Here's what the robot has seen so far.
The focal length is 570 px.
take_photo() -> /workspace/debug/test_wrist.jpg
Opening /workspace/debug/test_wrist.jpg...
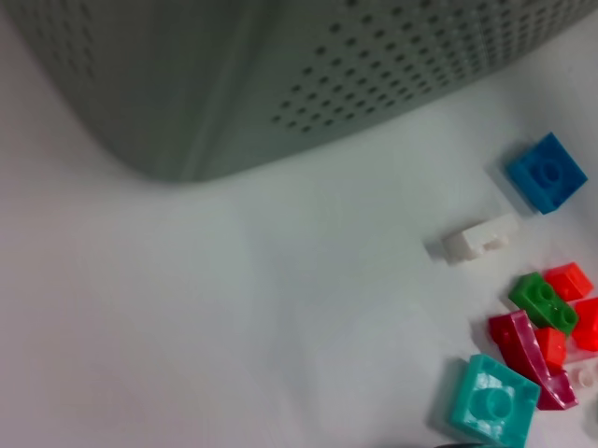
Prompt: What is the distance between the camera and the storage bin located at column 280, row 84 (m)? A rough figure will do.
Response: 0.17 m

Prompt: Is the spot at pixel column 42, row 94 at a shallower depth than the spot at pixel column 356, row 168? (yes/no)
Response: Yes

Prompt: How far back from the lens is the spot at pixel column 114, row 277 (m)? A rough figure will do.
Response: 0.22 m

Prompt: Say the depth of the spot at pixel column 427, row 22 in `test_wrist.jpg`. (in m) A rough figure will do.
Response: 0.17 m

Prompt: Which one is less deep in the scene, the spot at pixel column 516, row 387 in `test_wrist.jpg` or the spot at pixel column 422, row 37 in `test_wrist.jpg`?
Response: The spot at pixel column 422, row 37 in `test_wrist.jpg`

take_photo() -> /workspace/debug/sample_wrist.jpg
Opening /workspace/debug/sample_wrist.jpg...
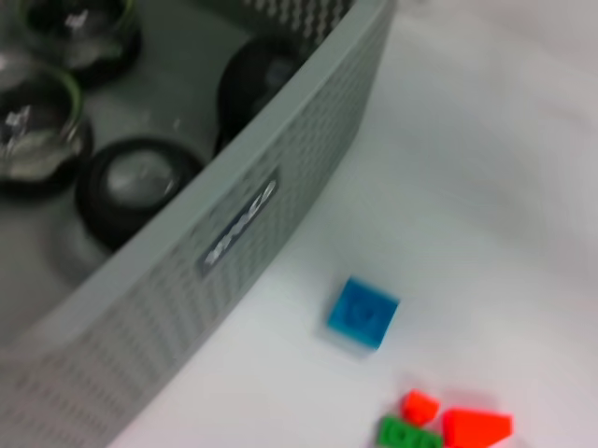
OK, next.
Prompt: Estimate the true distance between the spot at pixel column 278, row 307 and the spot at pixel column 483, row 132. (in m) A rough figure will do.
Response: 0.20 m

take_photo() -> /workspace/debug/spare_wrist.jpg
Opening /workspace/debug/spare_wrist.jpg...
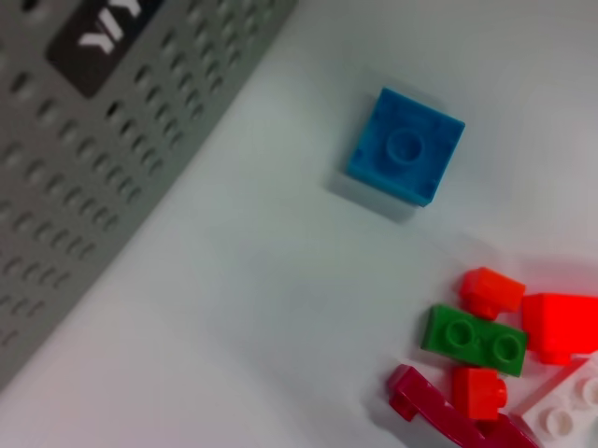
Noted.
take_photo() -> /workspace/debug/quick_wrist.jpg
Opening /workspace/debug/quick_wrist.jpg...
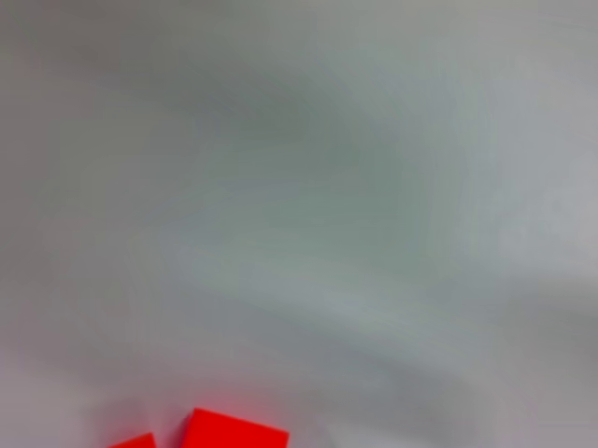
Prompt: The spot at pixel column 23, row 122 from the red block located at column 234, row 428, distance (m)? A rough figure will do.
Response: 0.13 m

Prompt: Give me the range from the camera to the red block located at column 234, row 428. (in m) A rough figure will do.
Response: 0.19 m

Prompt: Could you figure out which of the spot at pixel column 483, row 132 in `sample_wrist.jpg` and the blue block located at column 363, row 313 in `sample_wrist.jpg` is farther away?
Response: The spot at pixel column 483, row 132 in `sample_wrist.jpg`

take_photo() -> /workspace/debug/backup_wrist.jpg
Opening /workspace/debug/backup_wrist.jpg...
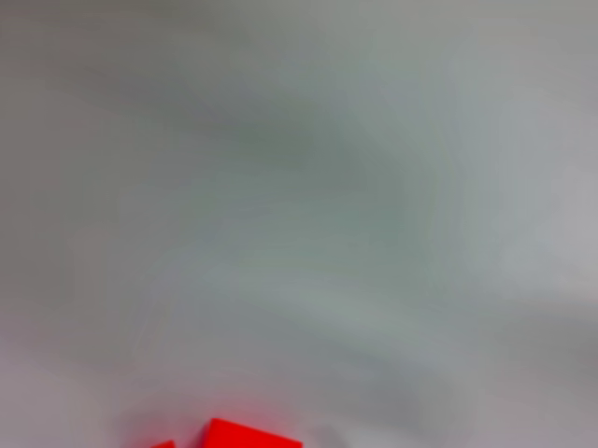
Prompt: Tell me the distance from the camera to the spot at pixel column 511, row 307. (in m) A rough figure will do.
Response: 0.25 m

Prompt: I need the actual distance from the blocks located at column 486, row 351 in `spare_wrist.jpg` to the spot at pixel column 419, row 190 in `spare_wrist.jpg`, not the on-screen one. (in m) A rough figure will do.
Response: 0.06 m

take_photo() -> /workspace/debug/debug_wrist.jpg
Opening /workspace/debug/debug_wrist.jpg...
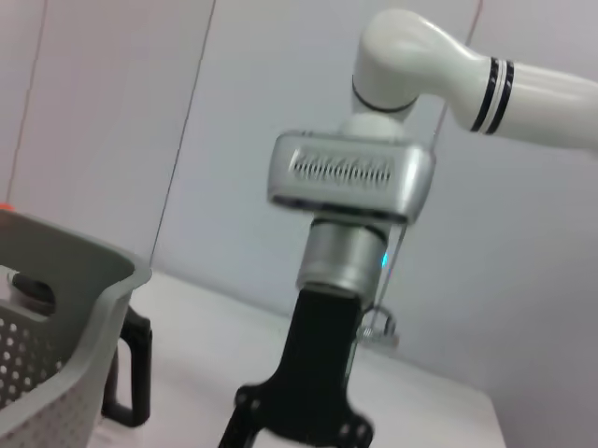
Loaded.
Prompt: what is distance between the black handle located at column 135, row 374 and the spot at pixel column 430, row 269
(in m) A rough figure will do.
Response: 0.52 m

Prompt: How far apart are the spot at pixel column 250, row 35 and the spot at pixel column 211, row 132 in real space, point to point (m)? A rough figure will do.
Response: 0.16 m

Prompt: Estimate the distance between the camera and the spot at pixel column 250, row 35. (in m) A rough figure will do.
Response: 0.88 m

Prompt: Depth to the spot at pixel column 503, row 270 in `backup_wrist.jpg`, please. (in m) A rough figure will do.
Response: 0.25 m

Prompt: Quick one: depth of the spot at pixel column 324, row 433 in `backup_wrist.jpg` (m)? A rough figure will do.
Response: 0.21 m

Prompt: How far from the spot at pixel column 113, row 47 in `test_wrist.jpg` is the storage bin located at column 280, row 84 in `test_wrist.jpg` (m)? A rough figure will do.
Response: 0.05 m

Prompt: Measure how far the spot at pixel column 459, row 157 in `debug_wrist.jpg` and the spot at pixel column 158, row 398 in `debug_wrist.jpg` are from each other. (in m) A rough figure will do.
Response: 0.53 m

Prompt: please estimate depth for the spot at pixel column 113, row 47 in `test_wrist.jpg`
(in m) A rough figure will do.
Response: 0.16 m

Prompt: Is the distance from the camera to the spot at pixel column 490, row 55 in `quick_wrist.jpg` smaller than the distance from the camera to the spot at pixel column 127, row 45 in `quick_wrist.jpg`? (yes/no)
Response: No

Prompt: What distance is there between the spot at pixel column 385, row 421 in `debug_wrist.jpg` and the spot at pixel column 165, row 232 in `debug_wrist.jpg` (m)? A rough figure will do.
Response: 0.48 m

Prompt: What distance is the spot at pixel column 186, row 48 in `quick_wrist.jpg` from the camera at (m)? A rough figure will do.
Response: 0.24 m

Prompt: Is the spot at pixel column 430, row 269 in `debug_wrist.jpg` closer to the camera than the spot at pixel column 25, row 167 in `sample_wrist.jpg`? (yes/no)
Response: No

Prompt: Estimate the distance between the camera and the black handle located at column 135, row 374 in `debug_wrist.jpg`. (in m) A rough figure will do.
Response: 0.48 m

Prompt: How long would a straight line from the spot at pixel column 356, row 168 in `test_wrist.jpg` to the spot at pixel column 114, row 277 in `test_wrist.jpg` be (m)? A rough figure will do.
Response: 0.12 m

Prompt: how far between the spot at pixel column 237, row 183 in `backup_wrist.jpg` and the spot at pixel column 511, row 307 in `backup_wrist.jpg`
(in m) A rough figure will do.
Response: 0.13 m

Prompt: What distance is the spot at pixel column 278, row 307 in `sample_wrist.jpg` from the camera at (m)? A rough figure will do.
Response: 0.33 m

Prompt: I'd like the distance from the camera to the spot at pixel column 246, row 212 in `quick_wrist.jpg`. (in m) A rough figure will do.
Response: 0.22 m

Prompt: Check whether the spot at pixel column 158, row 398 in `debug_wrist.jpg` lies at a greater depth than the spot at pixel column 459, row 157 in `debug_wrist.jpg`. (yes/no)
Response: No

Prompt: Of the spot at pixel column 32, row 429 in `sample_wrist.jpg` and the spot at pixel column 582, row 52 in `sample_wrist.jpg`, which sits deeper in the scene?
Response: The spot at pixel column 582, row 52 in `sample_wrist.jpg`

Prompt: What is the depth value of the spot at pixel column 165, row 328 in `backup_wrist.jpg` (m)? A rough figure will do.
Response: 0.21 m

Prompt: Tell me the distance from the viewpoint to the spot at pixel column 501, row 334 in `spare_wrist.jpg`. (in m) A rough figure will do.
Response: 0.19 m

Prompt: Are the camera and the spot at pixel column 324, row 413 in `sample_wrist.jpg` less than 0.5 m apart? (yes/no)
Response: Yes

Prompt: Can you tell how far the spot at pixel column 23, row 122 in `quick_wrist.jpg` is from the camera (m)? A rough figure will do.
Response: 0.21 m

